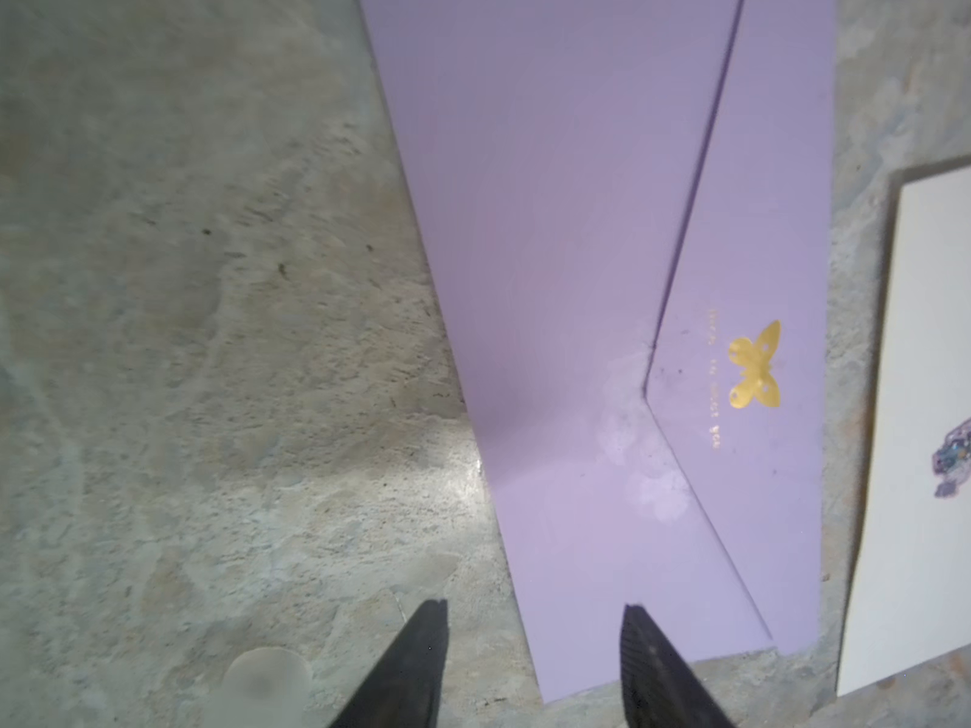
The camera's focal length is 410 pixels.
Would pushing the butterfly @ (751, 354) toward the gripper mean moving it rightward in the camera's view?
=> no
Which direction of camera yaw, right or left, would take the butterfly farther from the middle of the image?
=> left
